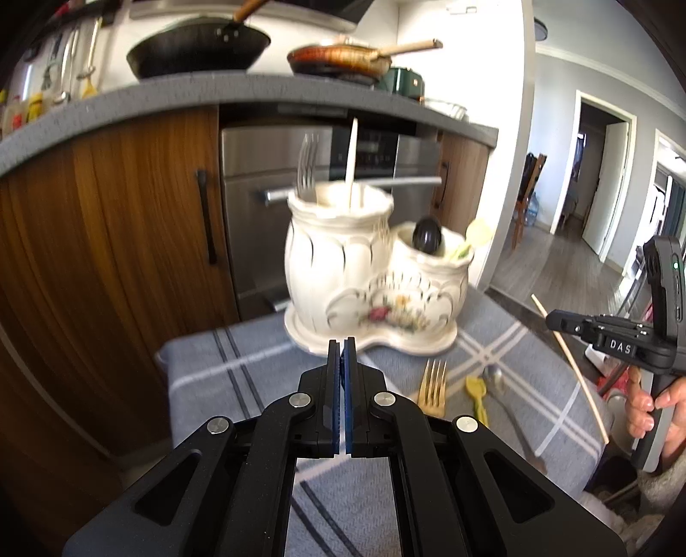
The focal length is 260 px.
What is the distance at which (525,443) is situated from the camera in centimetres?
17.0

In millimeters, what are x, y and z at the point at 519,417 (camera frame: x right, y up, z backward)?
(176, -135, -196)

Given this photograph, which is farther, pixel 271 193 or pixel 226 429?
pixel 271 193

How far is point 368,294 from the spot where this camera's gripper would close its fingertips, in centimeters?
8.4

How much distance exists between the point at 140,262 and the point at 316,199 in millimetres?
285

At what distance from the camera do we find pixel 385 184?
19.99 inches

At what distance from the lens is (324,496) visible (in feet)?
0.469

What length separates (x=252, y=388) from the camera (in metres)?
0.218

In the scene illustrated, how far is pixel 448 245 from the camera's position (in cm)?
24.2

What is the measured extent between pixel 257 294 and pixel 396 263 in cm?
34.2

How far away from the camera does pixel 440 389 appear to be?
227 millimetres

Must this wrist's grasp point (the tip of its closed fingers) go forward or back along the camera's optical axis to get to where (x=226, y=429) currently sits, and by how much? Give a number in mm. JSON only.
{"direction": "back", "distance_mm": 66}

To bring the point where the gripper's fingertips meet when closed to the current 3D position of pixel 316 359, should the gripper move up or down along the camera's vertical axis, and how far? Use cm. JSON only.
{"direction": "down", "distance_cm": 4.2}

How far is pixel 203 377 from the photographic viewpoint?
0.219 meters

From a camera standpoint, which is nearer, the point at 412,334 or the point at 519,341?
the point at 412,334

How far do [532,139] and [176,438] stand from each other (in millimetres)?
3907

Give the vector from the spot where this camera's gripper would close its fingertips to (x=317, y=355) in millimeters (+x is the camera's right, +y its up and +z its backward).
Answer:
(-26, -39, -130)

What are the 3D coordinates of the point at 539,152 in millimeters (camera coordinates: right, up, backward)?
(2507, 1671, -2359)

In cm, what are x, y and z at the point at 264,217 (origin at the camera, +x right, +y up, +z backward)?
(-13.1, 11.0, -41.8)

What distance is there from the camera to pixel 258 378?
0.229 meters

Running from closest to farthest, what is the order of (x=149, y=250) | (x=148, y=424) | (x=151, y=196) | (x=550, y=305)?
(x=151, y=196)
(x=149, y=250)
(x=148, y=424)
(x=550, y=305)

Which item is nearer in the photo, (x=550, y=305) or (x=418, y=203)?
(x=418, y=203)

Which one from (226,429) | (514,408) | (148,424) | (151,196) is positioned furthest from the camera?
(148,424)

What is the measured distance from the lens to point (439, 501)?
0.133 ft

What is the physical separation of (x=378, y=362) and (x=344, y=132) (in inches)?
15.93

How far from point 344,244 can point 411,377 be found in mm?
149

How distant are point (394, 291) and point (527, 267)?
1981mm
